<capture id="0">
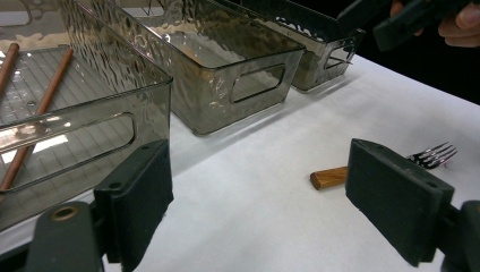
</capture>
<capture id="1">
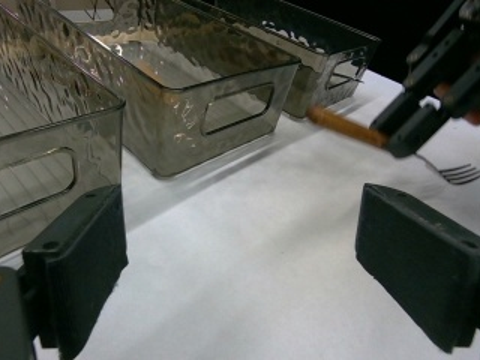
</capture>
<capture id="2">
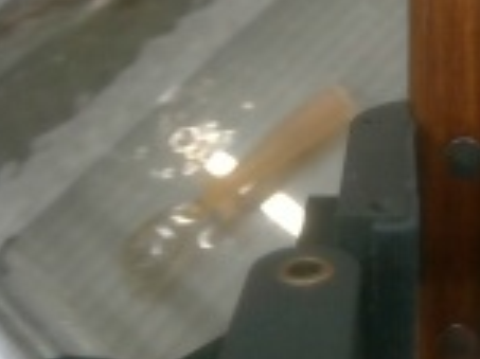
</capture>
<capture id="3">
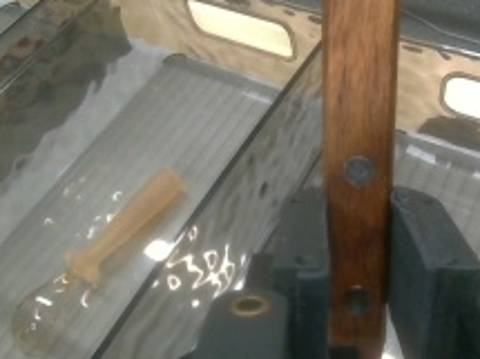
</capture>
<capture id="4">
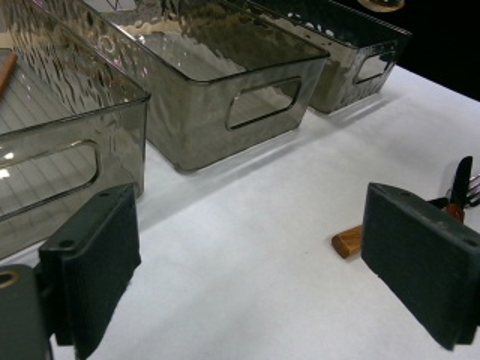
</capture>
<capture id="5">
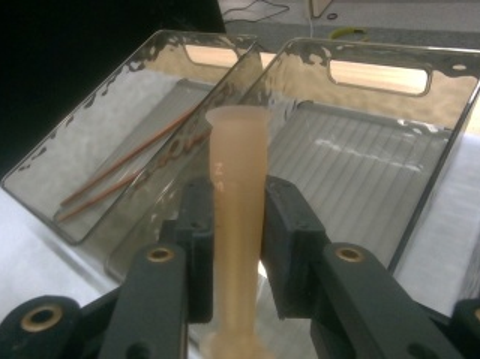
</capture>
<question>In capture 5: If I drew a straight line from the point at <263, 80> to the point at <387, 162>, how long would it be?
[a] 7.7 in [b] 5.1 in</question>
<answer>b</answer>
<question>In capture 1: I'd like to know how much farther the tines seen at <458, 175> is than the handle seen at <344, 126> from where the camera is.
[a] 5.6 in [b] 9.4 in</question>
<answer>a</answer>
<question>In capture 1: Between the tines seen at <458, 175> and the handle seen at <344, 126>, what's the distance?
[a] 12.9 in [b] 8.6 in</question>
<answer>b</answer>
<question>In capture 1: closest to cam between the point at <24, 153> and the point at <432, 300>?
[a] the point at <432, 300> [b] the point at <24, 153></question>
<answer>a</answer>
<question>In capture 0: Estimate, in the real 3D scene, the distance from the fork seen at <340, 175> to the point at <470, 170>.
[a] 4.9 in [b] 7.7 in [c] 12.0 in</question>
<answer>b</answer>
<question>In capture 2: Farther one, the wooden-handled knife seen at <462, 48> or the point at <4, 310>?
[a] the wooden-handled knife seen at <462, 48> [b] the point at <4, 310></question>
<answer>b</answer>
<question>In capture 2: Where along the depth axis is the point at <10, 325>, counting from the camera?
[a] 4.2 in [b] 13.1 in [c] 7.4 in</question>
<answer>b</answer>
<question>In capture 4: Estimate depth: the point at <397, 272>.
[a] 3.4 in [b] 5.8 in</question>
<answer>a</answer>
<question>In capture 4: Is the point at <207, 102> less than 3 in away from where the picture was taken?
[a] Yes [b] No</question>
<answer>b</answer>
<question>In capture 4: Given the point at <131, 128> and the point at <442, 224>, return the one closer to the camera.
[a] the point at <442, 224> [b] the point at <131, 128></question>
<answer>a</answer>
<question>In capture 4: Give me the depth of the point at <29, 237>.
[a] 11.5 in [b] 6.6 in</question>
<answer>b</answer>
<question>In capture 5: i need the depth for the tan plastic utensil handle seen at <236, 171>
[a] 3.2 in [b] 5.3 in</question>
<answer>a</answer>
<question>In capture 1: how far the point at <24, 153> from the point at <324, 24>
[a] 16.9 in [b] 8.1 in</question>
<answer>a</answer>
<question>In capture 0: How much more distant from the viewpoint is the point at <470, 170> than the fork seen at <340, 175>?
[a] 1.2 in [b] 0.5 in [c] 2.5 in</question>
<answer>c</answer>
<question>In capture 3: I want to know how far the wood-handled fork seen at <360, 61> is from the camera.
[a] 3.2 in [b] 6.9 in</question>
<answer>a</answer>
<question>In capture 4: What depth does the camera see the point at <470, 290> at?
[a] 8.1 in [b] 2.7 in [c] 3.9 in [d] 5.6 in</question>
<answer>b</answer>
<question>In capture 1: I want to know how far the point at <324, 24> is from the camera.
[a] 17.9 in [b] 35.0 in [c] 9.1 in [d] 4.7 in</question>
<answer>a</answer>
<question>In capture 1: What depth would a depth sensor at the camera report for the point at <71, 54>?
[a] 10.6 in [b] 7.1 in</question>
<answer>a</answer>
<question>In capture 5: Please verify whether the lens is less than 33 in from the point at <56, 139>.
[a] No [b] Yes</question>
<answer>b</answer>
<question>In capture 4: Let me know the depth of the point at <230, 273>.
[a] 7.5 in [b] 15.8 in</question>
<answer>a</answer>
